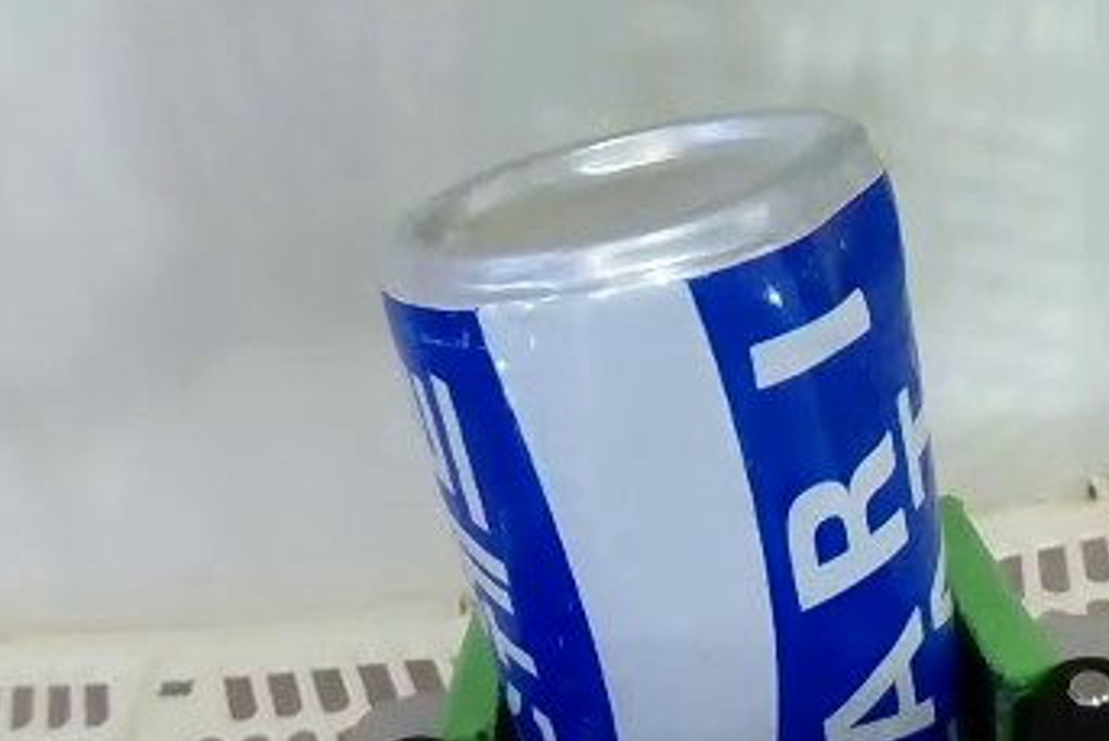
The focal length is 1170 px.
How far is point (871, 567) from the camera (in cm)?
10.4
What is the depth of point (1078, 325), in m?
0.27
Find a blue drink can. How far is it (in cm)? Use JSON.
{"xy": [651, 328], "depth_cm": 9.5}
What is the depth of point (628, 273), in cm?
9.4
